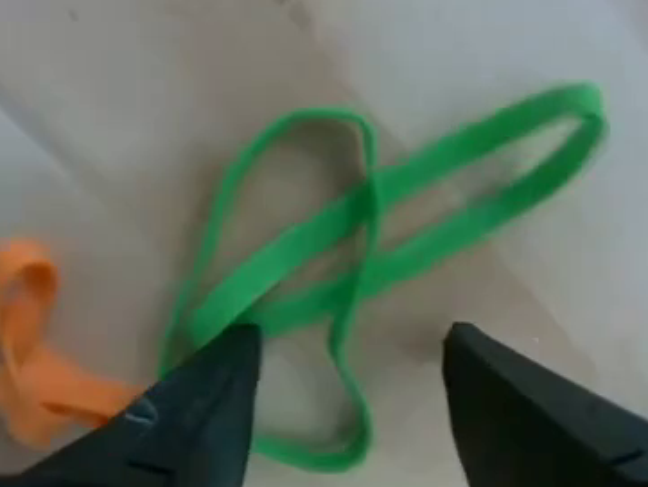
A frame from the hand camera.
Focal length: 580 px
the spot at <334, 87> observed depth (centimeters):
9.9
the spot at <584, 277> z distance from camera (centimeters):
11.4
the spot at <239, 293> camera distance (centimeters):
10.4
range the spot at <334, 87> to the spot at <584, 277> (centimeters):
6.0
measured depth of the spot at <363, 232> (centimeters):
10.5
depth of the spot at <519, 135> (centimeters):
10.2
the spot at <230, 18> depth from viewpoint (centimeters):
9.5
